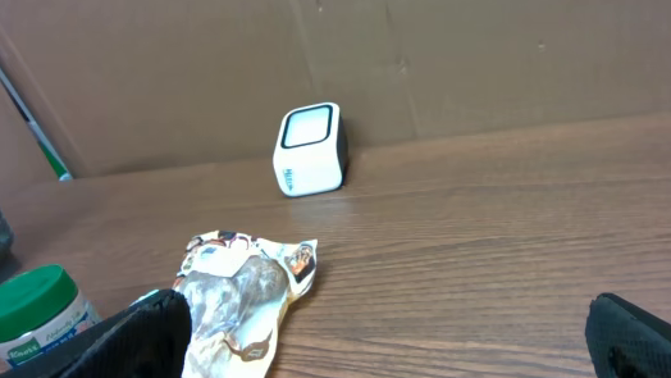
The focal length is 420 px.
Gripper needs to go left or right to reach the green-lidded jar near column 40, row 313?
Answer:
Left
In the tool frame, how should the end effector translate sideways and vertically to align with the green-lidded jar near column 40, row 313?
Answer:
Left by 28.1 cm and down by 17.7 cm
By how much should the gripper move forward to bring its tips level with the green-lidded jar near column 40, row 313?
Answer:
About 17.4 cm
